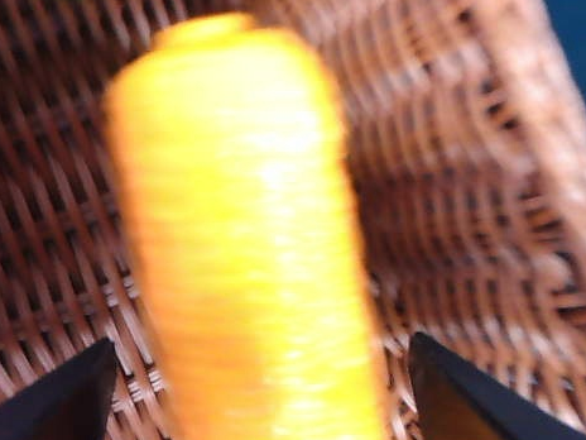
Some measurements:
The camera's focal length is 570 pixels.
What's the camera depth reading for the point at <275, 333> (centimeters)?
10.3 centimeters
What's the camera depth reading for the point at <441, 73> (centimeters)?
12.0 centimeters
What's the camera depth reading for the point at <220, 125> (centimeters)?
9.8 centimeters
